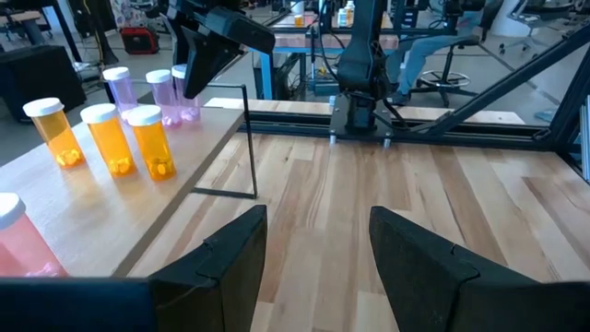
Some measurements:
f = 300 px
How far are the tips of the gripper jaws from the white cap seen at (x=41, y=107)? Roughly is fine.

29 centimetres

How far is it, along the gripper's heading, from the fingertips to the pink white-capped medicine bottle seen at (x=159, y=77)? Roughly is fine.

24 centimetres

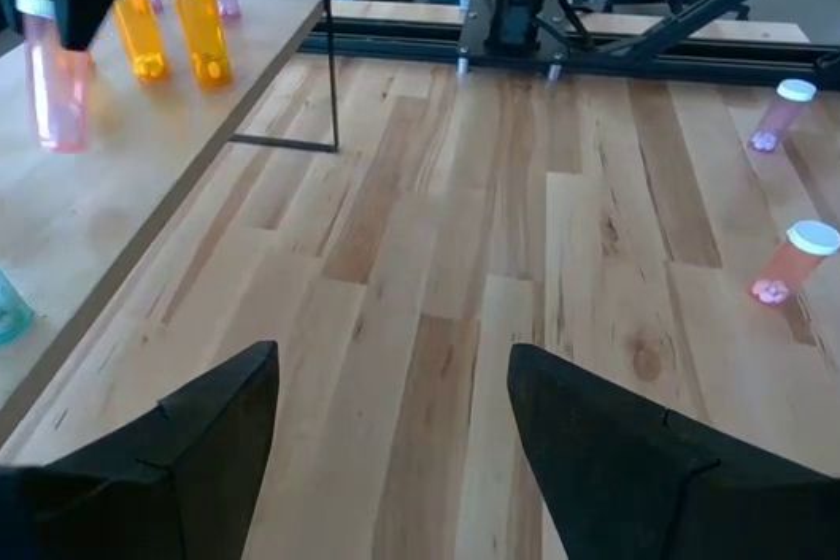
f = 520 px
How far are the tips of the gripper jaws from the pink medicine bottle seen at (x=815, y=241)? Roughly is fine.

36 centimetres

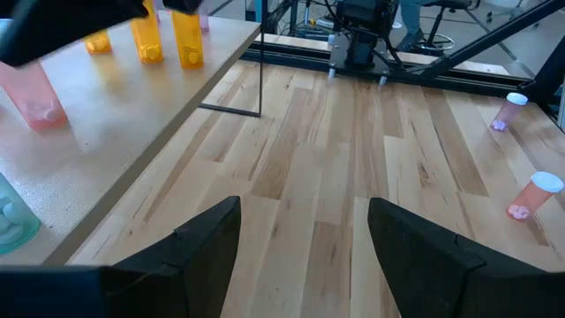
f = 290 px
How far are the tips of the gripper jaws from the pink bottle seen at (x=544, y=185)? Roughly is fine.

34 centimetres

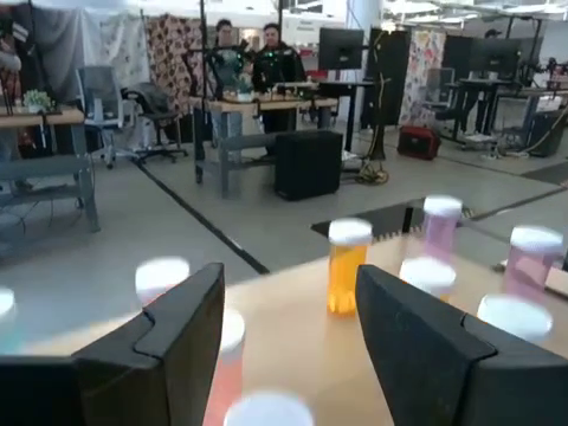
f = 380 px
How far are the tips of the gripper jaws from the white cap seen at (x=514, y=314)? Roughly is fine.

11 centimetres

